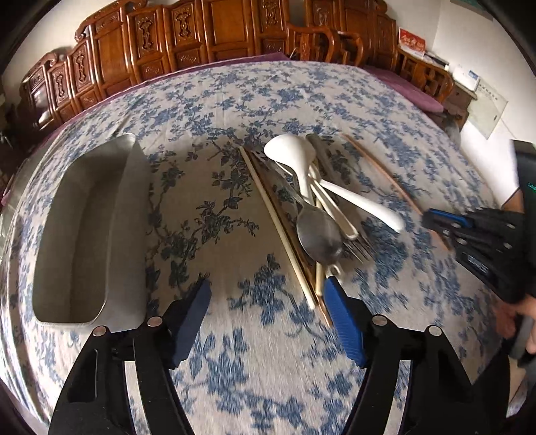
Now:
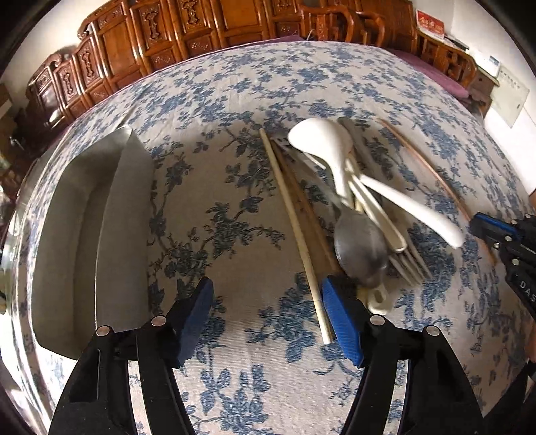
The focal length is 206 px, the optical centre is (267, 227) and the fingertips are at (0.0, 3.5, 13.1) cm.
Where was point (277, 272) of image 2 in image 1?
[252, 253]
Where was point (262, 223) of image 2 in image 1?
[241, 217]
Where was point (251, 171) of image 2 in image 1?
[233, 177]
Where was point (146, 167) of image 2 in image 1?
[145, 170]
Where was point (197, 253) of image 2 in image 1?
[189, 239]
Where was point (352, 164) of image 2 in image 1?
[315, 171]
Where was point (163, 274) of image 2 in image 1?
[159, 257]
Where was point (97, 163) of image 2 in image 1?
[97, 165]
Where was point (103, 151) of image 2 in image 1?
[106, 154]
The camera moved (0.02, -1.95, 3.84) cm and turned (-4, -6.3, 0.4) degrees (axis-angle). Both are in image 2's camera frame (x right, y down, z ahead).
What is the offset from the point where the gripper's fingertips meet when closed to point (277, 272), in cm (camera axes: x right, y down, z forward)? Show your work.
Match in image 1: (252, 253)
Lens distortion: small
Without the rotation = (252, 253) rotated by (4, 6.3, -0.4) degrees = (275, 238)
Shift in y = 238 - 272 = -34 px
Pixels from centre = 238 - 227 = 11 px
Depth = (focal length * move down - pixels from centre * move ahead) / shift = (206 * (-1.95) - 11 * 3.84) / (-34) = (-401.7 - 42.24) / (-34) = -443.94 / (-34) = 13.1 cm
Right of the camera = (x - centre x) * depth / focal length = (277 - 267) * 13.1 / 206 = 0.6 cm
Down from the camera = (y - centre y) * depth / focal length = (272 - 227) * 13.1 / 206 = 2.9 cm
From the fingertips = (right, down, depth) - fingertips = (0.6, 2.9, 13.1) - (0.0, 3.5, 13.1) = (0.6, -0.6, 0.0) cm
Between the fingers? yes
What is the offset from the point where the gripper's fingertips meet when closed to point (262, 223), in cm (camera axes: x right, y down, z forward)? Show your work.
Match in image 1: (241, 217)
Lens distortion: small
Without the rotation = (241, 217) rotated by (4, 6.3, -0.4) degrees = (264, 203)
Shift in y = 203 - 223 = -20 px
Pixels from centre = 203 - 227 = -24 px
Depth = (focal length * move down - pixels from centre * move ahead) / shift = (206 * (-1.95) - (-24) * 3.84) / (-20) = (-401.7 - (-92.16)) / (-20) = -309.54 / (-20) = 15.5 cm
Right of the camera = (x - centre x) * depth / focal length = (262 - 267) * 15.5 / 206 = -0.4 cm
Down from the camera = (y - centre y) * depth / focal length = (223 - 227) * 15.5 / 206 = -0.3 cm
From the fingertips = (right, down, depth) - fingertips = (-0.4, -0.3, 15.5) - (0.0, 3.5, 13.1) = (-0.4, -3.8, 2.4) cm
Between the fingers? no
